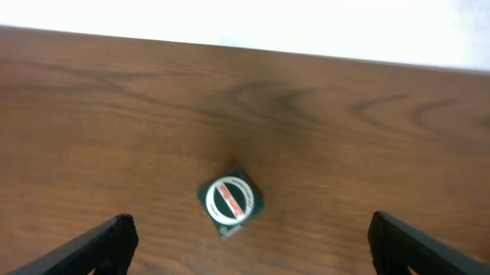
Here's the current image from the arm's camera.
Which way must you shift to be aligned with the dark green Zam-Buk box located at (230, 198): left or right?
Left.
Along the approach axis only, how far from the fingertips to the dark green Zam-Buk box (centimetres)?
16.3 centimetres.
